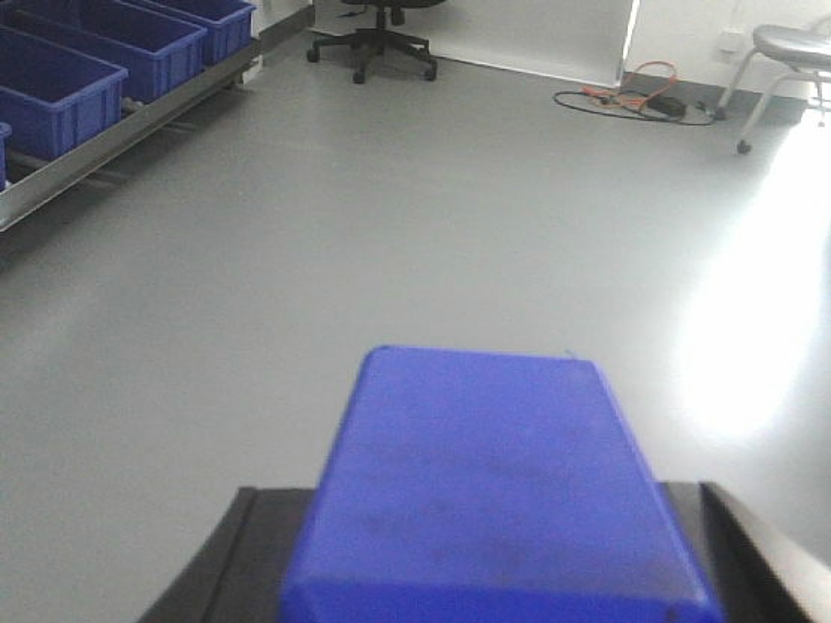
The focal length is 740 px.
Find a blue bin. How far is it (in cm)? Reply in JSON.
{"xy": [493, 563], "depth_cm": 7.4}
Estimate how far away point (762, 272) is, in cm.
232.0
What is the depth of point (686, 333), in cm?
199.4
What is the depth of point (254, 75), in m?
3.34
